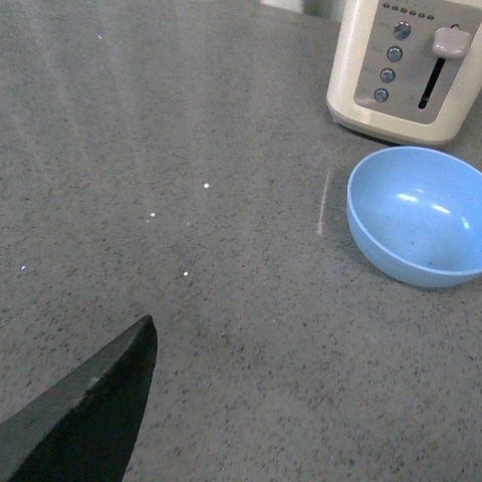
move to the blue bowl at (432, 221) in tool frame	Right by 0.129 meters; down by 0.092 meters; forward by 0.248 meters.
